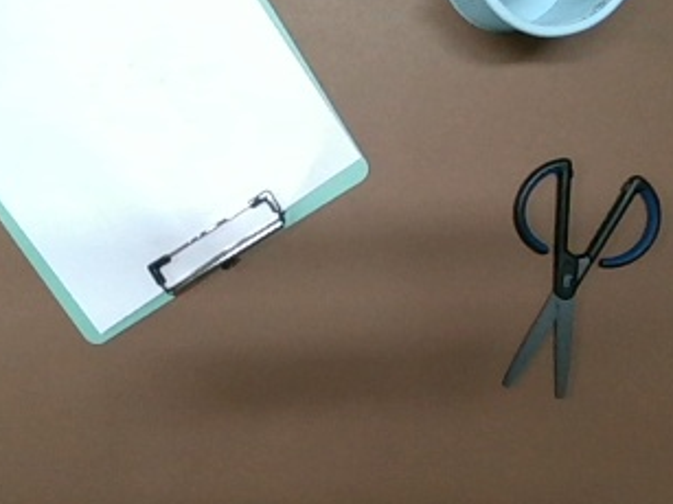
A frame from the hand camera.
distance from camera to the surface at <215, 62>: 534 millimeters.
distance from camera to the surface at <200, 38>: 531 millimeters.
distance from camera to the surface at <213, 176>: 548 millimeters.
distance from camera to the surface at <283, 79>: 539 millimeters.
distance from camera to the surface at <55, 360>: 568 millimeters.
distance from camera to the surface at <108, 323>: 563 millimeters.
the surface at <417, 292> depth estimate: 573 millimeters.
